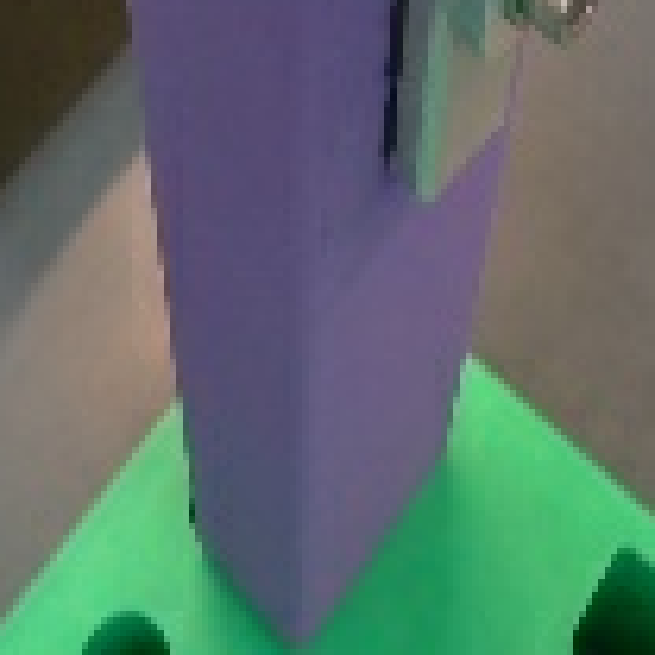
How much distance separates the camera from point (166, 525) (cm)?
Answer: I'd say 24.5 cm.
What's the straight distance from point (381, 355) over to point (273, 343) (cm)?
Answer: Roughly 2.9 cm.
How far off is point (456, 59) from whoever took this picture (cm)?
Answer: I'd say 13.7 cm.
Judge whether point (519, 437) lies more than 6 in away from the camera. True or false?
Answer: true
